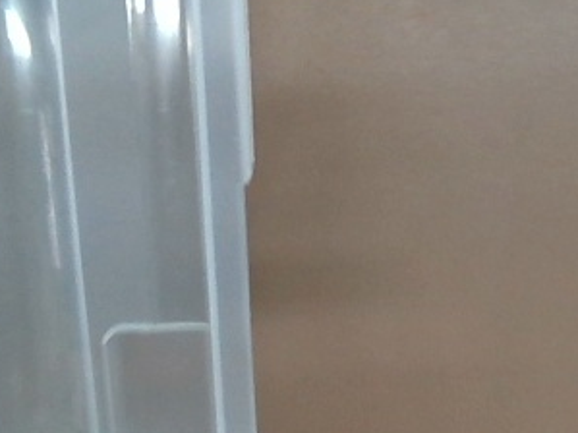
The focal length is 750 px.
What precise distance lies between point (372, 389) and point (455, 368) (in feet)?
0.171

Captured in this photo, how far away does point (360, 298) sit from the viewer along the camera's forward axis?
0.439m

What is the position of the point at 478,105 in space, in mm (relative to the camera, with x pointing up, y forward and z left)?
(62, 409, -106)

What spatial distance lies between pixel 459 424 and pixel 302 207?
16.6 cm

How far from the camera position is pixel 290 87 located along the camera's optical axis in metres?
0.416

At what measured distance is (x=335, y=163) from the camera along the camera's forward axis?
42.3 centimetres

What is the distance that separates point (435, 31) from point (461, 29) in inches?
0.54

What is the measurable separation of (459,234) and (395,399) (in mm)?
109

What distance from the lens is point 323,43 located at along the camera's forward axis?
409mm

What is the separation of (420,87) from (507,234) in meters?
0.099

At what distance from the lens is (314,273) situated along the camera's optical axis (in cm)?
43.8

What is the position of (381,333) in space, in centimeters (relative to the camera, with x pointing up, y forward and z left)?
(-7.0, 44.2, -5.6)

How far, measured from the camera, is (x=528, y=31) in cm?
39.9

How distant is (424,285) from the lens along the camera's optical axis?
43.4 cm

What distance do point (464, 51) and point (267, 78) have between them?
0.109 metres

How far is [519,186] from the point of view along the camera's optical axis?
417 millimetres

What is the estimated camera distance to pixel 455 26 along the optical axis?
40.2 cm

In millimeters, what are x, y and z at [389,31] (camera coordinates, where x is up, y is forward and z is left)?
(100, 405, -55)
